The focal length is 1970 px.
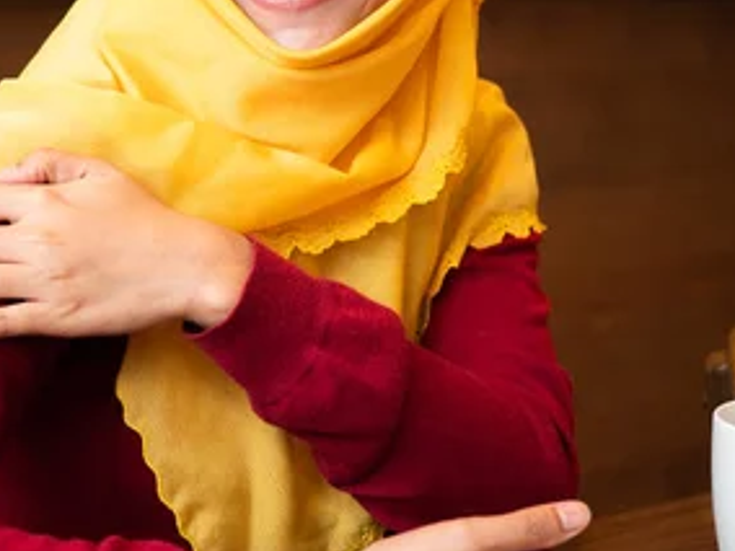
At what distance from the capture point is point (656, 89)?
3045 millimetres

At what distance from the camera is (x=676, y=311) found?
3.12 m

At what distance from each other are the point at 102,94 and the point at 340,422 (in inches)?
9.7

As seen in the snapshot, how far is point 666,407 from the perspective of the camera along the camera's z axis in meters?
3.09

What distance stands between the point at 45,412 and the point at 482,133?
365 mm

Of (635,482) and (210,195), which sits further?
(635,482)

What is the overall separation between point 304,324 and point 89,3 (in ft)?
0.97

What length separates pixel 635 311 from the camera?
3.05m

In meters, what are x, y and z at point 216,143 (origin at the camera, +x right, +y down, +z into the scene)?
(-0.09, -0.08, 1.17)

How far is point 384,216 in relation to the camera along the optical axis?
124 centimetres

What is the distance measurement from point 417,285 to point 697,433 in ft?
6.27

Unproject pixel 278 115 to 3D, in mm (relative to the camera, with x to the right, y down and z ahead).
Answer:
(-54, -97, 1191)

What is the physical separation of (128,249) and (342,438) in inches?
6.4

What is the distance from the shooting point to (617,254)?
9.88 ft

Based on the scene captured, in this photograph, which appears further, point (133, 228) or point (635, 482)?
point (635, 482)

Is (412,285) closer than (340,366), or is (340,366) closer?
(340,366)

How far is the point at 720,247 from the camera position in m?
3.17

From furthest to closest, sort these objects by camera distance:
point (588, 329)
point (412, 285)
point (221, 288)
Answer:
point (588, 329) → point (412, 285) → point (221, 288)

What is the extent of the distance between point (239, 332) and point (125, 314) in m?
0.06

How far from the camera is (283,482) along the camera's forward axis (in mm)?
1180

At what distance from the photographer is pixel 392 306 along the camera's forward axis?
1248mm

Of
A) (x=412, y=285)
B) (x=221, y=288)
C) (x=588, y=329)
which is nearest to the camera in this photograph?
(x=221, y=288)

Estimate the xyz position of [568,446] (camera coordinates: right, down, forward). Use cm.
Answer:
(13, 11, 128)
